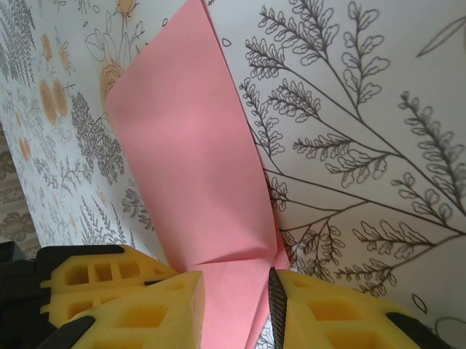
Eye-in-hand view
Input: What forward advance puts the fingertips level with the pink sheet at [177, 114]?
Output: 5.1 cm.
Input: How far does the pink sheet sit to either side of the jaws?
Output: Left 2.5 cm.
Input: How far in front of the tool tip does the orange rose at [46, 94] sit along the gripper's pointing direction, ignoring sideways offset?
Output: 19.8 cm.
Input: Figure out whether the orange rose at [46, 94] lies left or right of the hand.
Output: Left.
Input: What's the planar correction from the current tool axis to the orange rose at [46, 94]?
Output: Left 17.4 cm, then up 2.9 cm.
